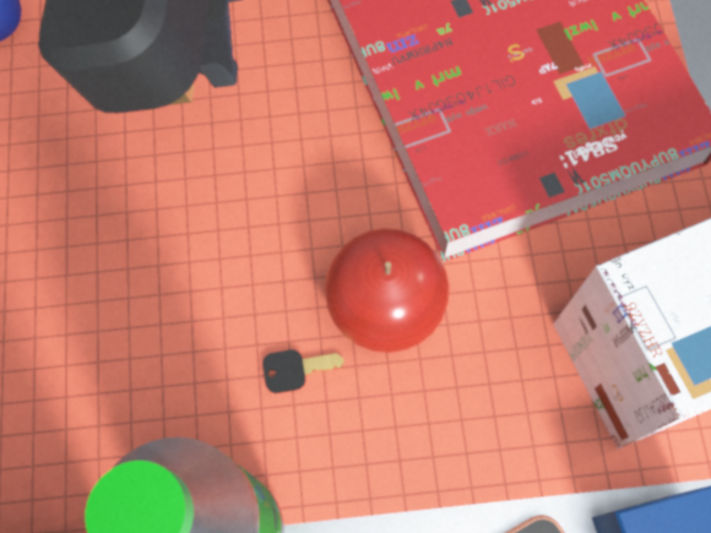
### Which is the closer of the two, the bottle at (179, 514) or the key at (294, 369)?
The bottle.

### Camera distance of the point at (173, 123)?
19.0 inches.

### I need to know which is nearer the camera, the point at (559, 98) or the point at (194, 466).
The point at (194, 466).

### Compute the depth of the point at (106, 125) in camera coordinates.
19.0 inches.

### How far off is the point at (559, 98) from the point at (173, 123)?
8.3 inches.

### Say the depth of the point at (477, 139).
17.4 inches.

### Quick check: how far is the bottle at (179, 514) from the key at (294, 369)?
7.0 inches.

### The point at (696, 255) vs the point at (707, 142): is the first one nearer the camera? (yes/no)
Yes.

